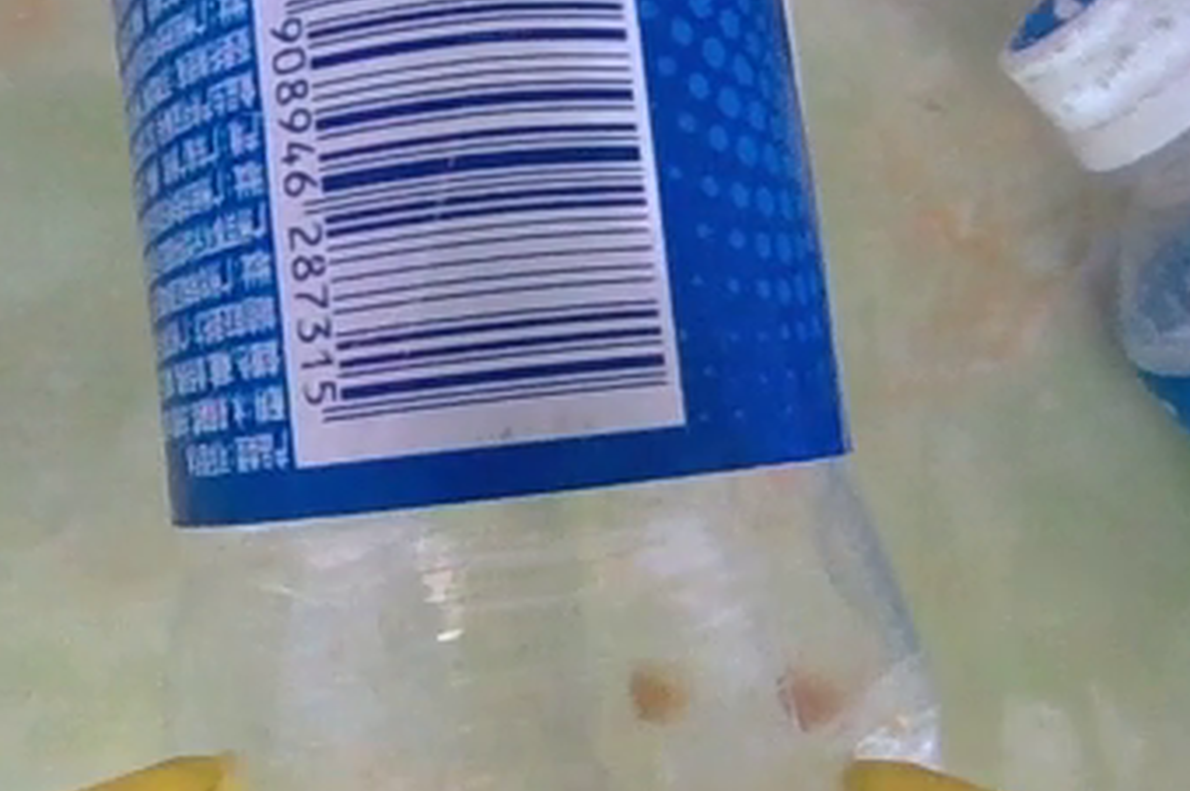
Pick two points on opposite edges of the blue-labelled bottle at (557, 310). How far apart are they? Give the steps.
True span ≈ 4.5 cm
Edge pixels: (160, 344), (822, 288)
Span in the image = sqrt((822 - 160)^2 + (344 - 288)^2) = 664 px
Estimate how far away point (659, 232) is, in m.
0.084
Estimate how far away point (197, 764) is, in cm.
9.0
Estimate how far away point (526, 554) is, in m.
0.082
